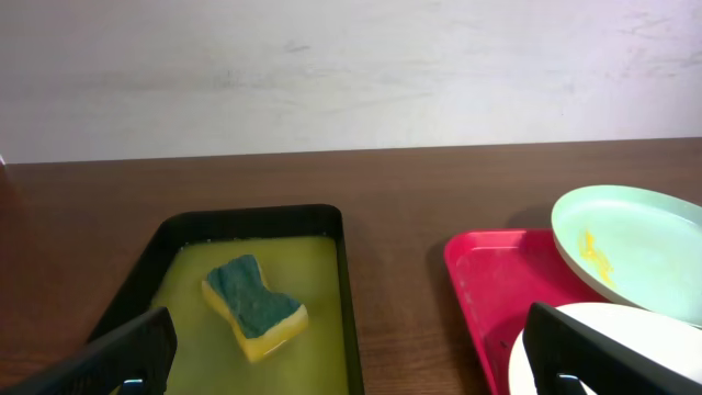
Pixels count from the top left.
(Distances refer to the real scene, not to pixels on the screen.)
Q: distance pixel (x=27, y=179) and pixel (x=496, y=137)
A: roughly 30.4 inches
Q: What's the depth to pixel (x=317, y=254)?
A: roughly 14.8 inches
Q: Pixel (x=181, y=79) — depth?
A: roughly 21.5 inches
Q: Which lies at a shorter distance from the camera: pixel (x=352, y=168) or pixel (x=100, y=347)?
A: pixel (x=100, y=347)
Q: What depth would a depth sensor at the camera report for pixel (x=370, y=167)?
A: roughly 22.2 inches
Q: Now find how far pixel (x=370, y=167) is from pixel (x=181, y=79).
A: roughly 12.7 inches
